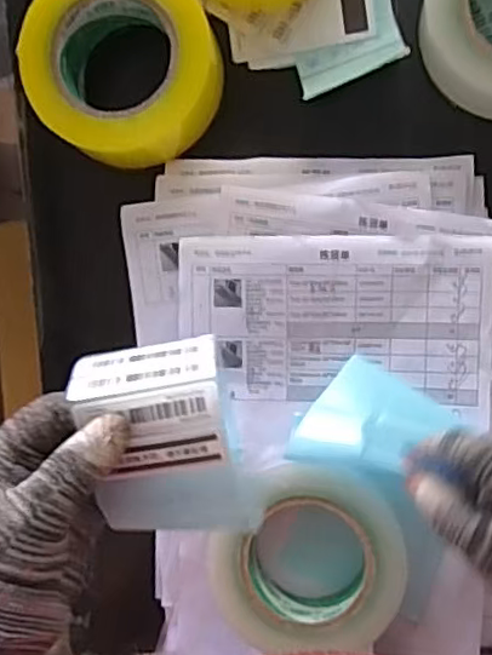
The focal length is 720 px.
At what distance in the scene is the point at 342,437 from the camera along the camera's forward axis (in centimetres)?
44.9

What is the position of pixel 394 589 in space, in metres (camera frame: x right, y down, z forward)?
(0.093, 0.164, 0.437)

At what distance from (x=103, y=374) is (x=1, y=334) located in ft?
0.658

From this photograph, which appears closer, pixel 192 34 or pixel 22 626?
pixel 22 626

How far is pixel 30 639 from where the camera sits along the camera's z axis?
316mm

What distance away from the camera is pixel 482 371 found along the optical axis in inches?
18.46

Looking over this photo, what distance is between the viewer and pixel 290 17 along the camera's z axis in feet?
1.646

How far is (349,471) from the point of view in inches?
17.60

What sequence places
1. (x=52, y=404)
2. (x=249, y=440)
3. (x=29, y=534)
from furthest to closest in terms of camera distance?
(x=249, y=440) > (x=52, y=404) > (x=29, y=534)

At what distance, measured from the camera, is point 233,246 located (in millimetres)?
486

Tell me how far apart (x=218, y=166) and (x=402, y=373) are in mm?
191

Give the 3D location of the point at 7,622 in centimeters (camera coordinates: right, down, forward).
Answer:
(-10.0, 12.5, 30.4)

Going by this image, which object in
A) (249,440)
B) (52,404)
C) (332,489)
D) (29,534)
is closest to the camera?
(29,534)

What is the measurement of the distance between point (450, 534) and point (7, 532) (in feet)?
0.747

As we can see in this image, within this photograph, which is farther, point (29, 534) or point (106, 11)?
point (106, 11)

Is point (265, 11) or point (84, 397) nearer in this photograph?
point (84, 397)

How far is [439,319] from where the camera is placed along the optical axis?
47.2 centimetres

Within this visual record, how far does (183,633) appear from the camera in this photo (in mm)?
497

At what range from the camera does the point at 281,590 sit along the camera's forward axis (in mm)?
487

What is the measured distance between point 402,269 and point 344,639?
0.790 ft

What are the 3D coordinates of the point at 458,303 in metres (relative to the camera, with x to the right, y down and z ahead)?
(0.142, -0.016, 0.469)

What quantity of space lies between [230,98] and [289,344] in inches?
6.96
